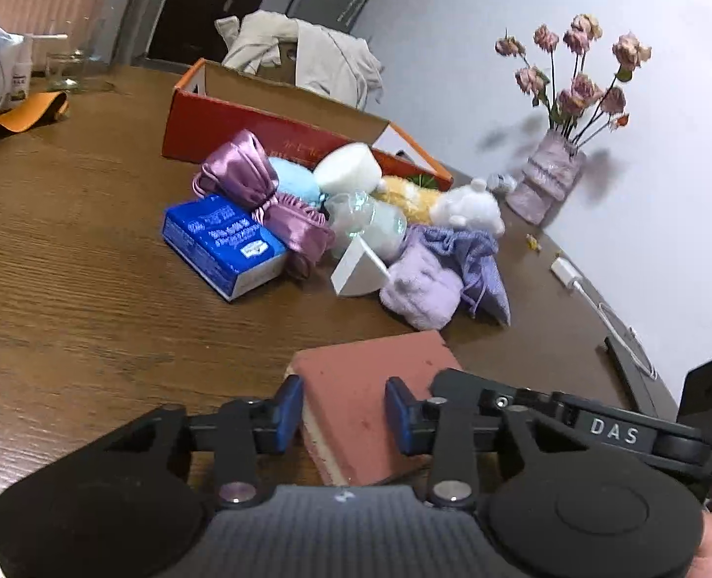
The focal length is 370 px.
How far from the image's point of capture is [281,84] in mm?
484

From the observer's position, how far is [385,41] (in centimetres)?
193.9

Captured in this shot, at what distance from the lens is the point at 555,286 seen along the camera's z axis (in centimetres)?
56.0

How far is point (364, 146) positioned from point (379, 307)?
0.153 meters

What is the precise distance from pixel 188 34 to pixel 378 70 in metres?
3.816

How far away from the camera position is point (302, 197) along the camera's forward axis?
0.303 meters

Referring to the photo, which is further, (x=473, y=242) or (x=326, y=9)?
(x=326, y=9)

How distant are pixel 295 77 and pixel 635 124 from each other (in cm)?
103.1

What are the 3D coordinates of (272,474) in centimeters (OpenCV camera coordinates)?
(-3.7, 8.3, 14.7)

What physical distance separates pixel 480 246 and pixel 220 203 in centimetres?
20.1

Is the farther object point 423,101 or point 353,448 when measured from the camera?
point 423,101

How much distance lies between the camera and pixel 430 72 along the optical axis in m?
1.481

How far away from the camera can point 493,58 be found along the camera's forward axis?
1.114 meters

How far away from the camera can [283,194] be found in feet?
0.866

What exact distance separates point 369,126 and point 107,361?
541mm

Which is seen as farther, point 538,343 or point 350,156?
point 538,343

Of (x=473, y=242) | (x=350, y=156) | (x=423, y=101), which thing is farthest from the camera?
(x=423, y=101)

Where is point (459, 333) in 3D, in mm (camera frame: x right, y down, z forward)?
(89, 38, 307)

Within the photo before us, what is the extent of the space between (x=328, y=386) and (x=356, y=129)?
20.31 inches

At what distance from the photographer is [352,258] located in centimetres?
25.9

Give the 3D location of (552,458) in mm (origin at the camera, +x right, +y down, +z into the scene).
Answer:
(43, 36, 65)

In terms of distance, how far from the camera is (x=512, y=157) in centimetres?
102.5

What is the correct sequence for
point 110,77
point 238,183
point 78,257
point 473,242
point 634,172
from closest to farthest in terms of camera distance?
point 78,257 → point 238,183 → point 473,242 → point 110,77 → point 634,172
